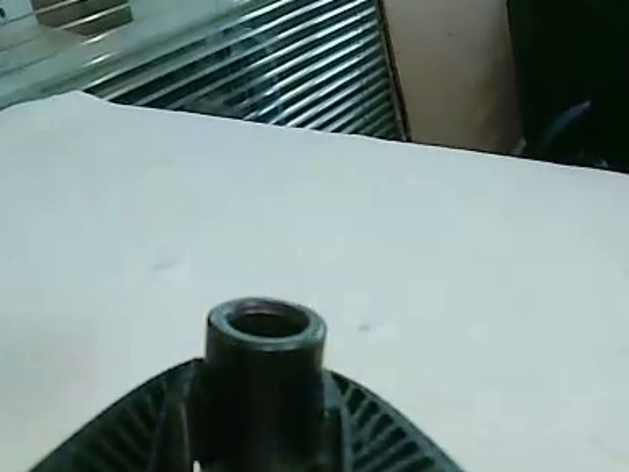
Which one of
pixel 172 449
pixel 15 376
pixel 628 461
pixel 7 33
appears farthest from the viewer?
pixel 7 33

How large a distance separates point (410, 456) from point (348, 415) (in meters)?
0.014

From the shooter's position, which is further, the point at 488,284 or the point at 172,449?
the point at 488,284

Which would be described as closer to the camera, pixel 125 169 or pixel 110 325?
pixel 110 325

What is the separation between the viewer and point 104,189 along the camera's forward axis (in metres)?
0.524

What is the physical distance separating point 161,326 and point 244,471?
0.259 metres

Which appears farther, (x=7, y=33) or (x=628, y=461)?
(x=7, y=33)

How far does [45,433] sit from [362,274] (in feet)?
0.566

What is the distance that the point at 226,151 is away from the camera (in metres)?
0.554

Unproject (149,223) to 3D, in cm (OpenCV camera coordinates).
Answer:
(-10.6, -0.8, 47.0)

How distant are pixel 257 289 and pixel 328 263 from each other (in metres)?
0.041

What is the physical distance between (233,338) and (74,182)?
0.460 m

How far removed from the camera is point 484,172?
1.529 ft

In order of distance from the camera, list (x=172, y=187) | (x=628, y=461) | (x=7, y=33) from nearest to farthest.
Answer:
1. (x=628, y=461)
2. (x=172, y=187)
3. (x=7, y=33)

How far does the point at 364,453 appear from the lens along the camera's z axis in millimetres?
107

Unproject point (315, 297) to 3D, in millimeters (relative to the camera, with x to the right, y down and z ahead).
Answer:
(0, 31, 374)

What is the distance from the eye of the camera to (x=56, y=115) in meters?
0.677

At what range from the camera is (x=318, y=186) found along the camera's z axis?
48.3 cm

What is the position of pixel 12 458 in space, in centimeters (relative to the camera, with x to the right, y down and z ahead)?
(-12.8, 9.4, 30.6)

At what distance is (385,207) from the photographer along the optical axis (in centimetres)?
44.5

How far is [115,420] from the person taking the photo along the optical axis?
11.1cm

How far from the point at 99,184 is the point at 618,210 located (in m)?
0.345

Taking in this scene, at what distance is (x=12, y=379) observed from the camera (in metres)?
0.351
